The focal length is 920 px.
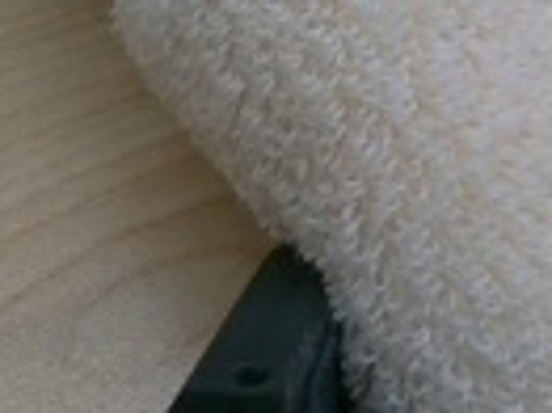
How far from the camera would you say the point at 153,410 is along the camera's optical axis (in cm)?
10.3

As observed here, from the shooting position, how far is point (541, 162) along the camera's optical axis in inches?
3.16

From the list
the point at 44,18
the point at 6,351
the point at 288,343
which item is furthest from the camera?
the point at 44,18

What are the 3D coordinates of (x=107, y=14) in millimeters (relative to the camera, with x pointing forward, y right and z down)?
(127, -21, -25)

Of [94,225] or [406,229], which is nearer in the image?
[406,229]

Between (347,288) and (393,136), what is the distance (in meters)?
0.014

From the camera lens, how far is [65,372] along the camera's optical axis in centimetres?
10.4

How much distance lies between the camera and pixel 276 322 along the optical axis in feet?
0.253

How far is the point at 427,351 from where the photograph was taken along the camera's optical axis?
78mm

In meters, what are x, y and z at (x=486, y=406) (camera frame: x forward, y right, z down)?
(0.075, 0.018, 0.017)

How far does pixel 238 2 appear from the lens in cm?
8.6

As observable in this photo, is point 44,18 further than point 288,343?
Yes

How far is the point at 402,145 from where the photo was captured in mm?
81

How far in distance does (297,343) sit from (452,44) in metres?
0.031

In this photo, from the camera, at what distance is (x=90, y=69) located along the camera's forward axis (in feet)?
0.402

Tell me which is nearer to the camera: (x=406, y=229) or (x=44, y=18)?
(x=406, y=229)

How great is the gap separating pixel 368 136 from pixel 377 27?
1.0 centimetres

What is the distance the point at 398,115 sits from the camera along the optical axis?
0.082 metres

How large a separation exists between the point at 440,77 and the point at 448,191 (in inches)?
0.42

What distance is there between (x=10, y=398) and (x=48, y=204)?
2.3 cm

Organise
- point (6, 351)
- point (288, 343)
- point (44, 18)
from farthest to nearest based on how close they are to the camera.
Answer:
point (44, 18)
point (6, 351)
point (288, 343)

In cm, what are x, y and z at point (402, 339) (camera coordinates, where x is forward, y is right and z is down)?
(7.9, 1.1, 1.1)
